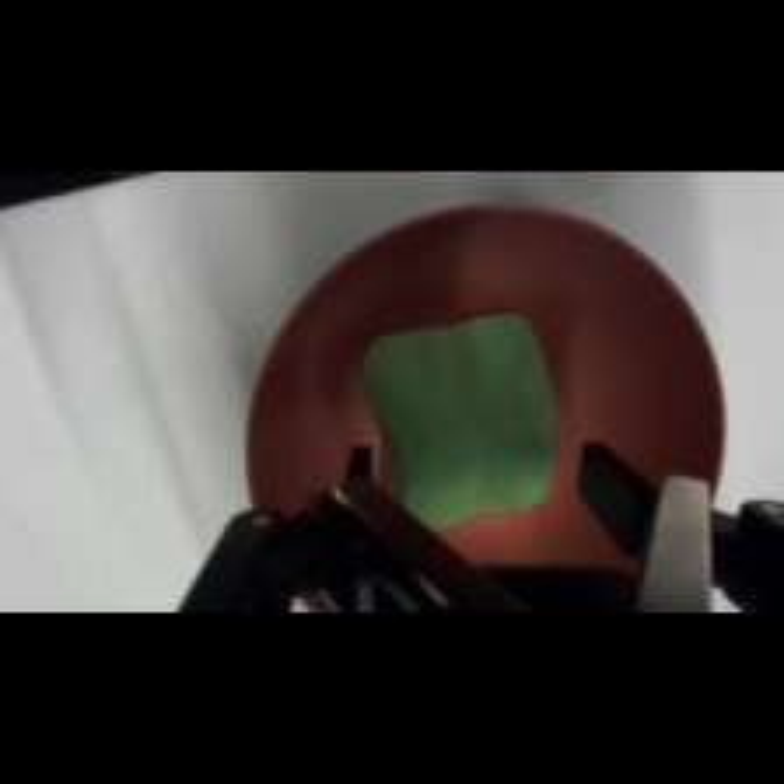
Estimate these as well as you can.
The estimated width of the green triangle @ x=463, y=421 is 7.6 centimetres.
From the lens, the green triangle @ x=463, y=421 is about 18.2 centimetres away.
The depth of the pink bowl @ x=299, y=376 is 16.3 centimetres.
